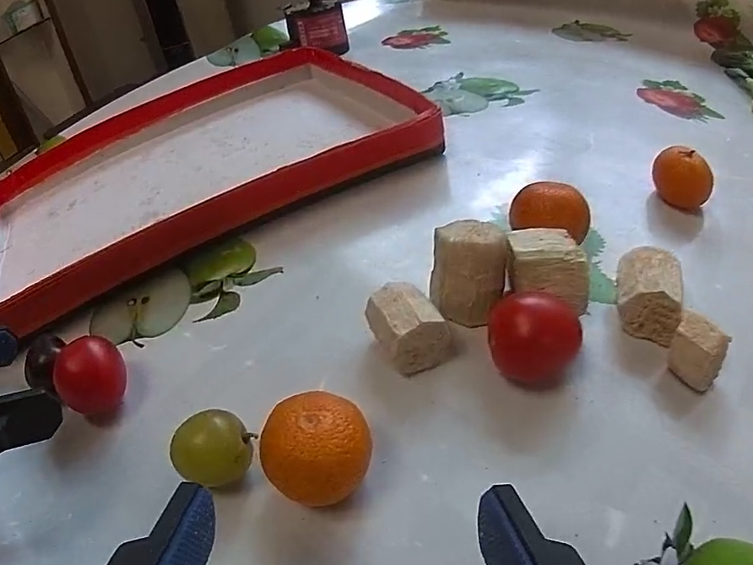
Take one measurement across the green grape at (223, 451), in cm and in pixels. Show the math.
Real size ≈ 2.8 cm
Edges: (173, 433), (251, 462)
Apparent size = √((251 - 173)² + (462 - 433)²) = 83 px
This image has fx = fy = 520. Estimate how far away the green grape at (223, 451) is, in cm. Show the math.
Distance = focal length × real size / apparent size = 520 × 2.8 / 83 = 17.5 cm
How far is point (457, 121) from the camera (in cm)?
32.0
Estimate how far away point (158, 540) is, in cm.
9.2
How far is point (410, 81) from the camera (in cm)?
38.1
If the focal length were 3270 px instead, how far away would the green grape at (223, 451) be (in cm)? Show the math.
Distance = focal length × real size / apparent size = 3270 × 2.8 / 83 = 110.3 cm
